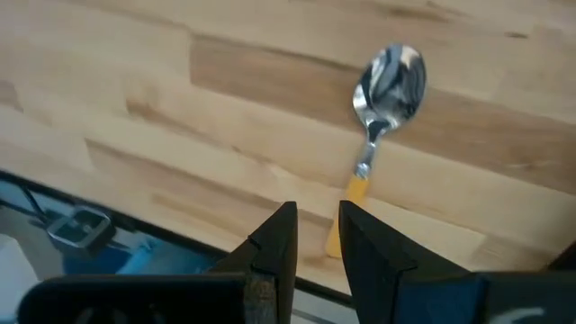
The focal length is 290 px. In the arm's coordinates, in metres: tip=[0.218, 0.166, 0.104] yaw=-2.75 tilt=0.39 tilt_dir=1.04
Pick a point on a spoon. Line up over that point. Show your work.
Spoon: pixel (389, 91)
Going straight down, the gripper lands at: (359, 106)
Gap right in the picture ≈ 0.016 m
Gap up in the picture ≈ 0.013 m
Picture right, in the arm's axes = (cos(yaw), sin(yaw)) = (cos(-2.75), sin(-2.75)) = (-0.924, -0.382)
Picture up, in the arm's axes = (-sin(yaw), cos(yaw)) = (0.382, -0.924)
Move = gap right * picture right + gap up * picture up = 0.016 * (-0.924, -0.382) + 0.013 * (0.382, -0.924) = (-0.010, -0.018) m
Goal = tip + move = (0.218, 0.166) + (-0.010, -0.018) = (0.208, 0.148) m
Length of the move = sqrt((-0.010)^2 + (-0.018)^2) = 0.021 m
Lined up before moving (within 0.02 m)? 0.021 >= 0.02, so no
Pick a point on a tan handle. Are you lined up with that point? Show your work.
Tan handle: pixel (358, 184)
Going straight down, the gripper lands at: (359, 106)
Gap right in the picture ≈ 0.007 m
Gap up in the picture ≈ -0.065 m
Picture right, in the arm's axes = (cos(yaw), sin(yaw)) = (cos(-2.75), sin(-2.75)) = (-0.924, -0.382)
Picture up, in the arm's axes = (-sin(yaw), cos(yaw)) = (0.382, -0.924)
Move = gap right * picture right + gap up * picture up = 0.007 * (-0.924, -0.382) + (-0.065) * (0.382, -0.924) = (-0.031, 0.057) m
Goal = tip + move = (0.218, 0.166) + (-0.031, 0.057) = (0.187, 0.223) m
Length of the move = sqrt((-0.031)^2 + 0.057^2) = 0.065 m
Lined up (within 0.02 m)? 0.065 >= 0.02, so no
